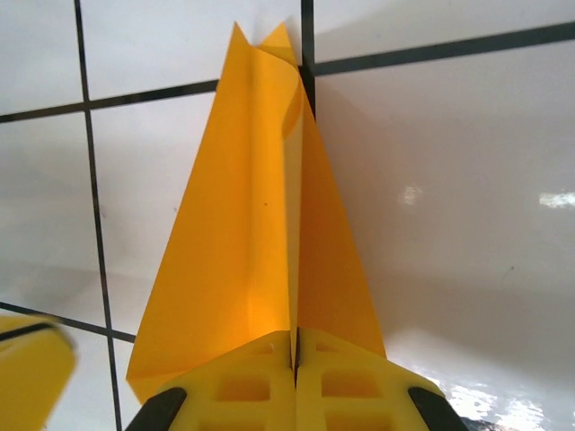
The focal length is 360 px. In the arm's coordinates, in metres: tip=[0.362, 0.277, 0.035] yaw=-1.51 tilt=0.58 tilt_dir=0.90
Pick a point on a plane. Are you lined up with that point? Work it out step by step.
Plane: at (242, 251)
Spot straight below the gripper: (318, 327)
Gap right in the image ≈ -0.029 m
Gap up in the image ≈ 0.021 m
Image right, in the arm's axes = (cos(yaw), sin(yaw)) = (cos(-1.51), sin(-1.51)) = (0.061, -0.998)
Image up, in the arm's axes = (-sin(yaw), cos(yaw)) = (0.998, 0.061)
Move = gap right × image right + gap up × image up = -0.029 × (0.061, -0.998) + 0.021 × (0.998, 0.061) = (0.019, 0.030) m
Target = tip + move = (0.362, 0.277) + (0.019, 0.030) = (0.381, 0.307) m
Distance to move = √(0.019² + 0.030²) = 0.036 m
Lined up (within 0.02 m)? 0.036 ≥ 0.02, so no
